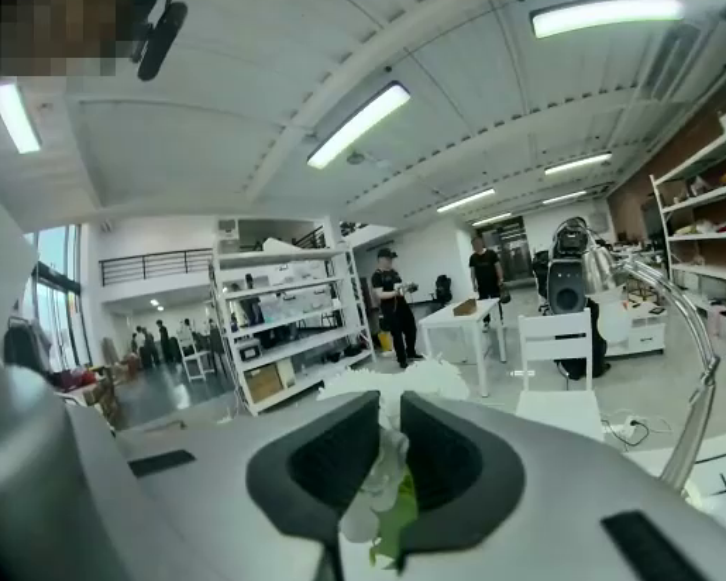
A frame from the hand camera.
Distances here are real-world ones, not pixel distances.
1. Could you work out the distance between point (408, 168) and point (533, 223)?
3.5 metres
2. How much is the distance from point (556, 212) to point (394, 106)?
4.8 metres
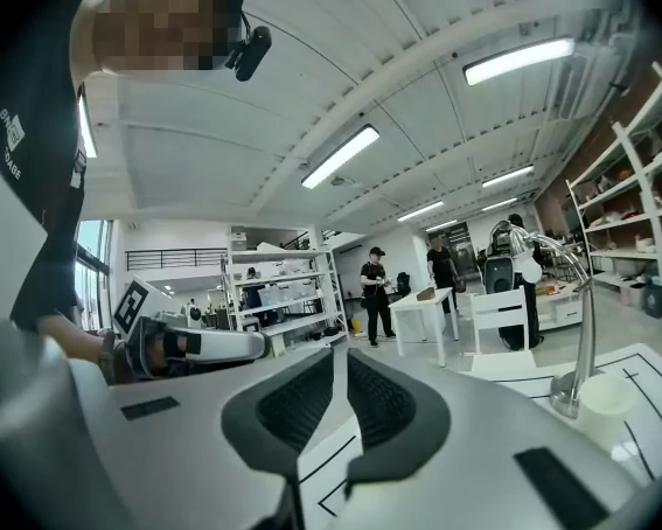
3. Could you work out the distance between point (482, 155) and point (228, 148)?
4.2 metres
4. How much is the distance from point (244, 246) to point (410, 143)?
3.0 metres
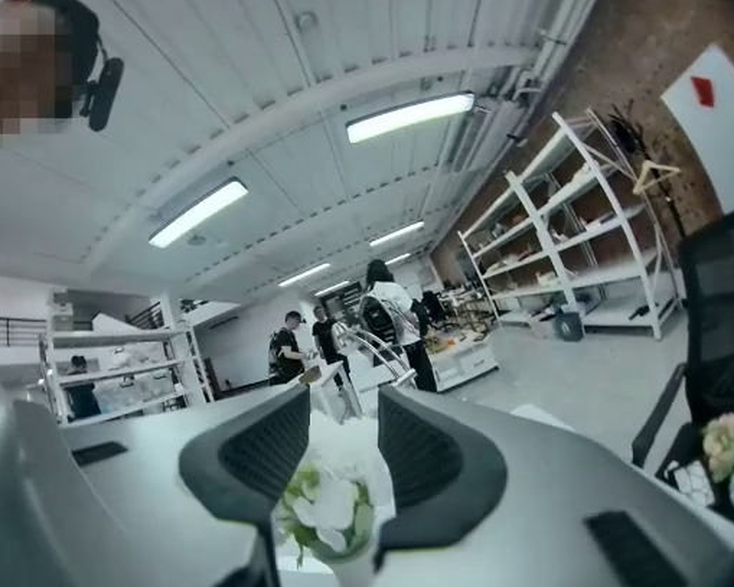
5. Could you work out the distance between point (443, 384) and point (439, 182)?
3.2 metres
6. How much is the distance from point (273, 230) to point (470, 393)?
3.4 metres
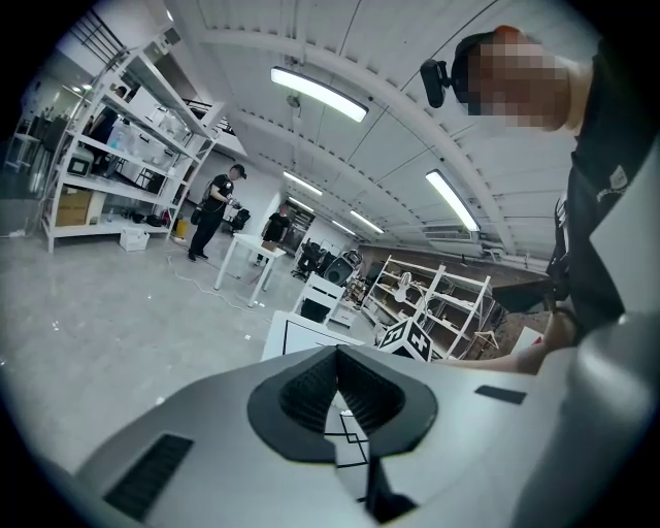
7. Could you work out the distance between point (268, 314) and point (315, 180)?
4.0 metres
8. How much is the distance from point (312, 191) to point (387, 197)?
2.4 metres
